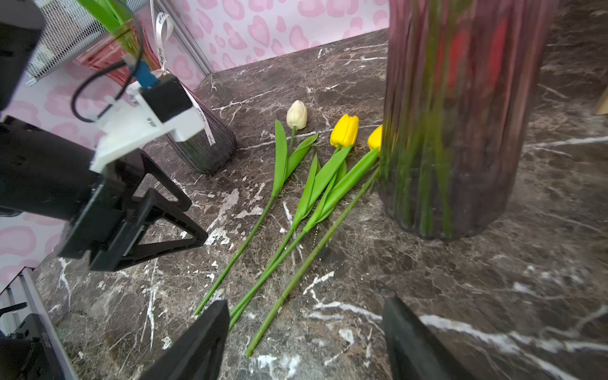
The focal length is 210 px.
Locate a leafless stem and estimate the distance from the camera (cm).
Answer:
[312, 253], 22.9 cm

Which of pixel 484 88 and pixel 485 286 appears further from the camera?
pixel 485 286

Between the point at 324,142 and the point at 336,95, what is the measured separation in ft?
0.365

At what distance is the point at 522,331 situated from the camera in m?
0.149

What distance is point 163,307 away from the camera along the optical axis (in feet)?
0.932

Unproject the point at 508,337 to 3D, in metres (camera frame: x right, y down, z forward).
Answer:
(0.146, 0.097, 0.150)

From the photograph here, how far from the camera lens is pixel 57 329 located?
34.6cm

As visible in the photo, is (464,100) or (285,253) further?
(285,253)

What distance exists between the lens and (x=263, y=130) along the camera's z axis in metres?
0.425

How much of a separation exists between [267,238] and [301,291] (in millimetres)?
81

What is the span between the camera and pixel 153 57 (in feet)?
0.963

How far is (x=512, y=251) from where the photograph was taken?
174 millimetres

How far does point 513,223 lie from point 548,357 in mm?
91

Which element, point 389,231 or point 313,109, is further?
point 313,109

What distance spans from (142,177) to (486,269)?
0.297 meters

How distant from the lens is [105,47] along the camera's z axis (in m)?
0.249

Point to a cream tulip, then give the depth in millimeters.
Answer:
(297, 114), 354 millimeters

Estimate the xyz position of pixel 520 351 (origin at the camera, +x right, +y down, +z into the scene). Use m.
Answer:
(0.149, 0.102, 0.144)

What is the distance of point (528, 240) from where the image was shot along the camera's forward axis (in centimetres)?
17.4
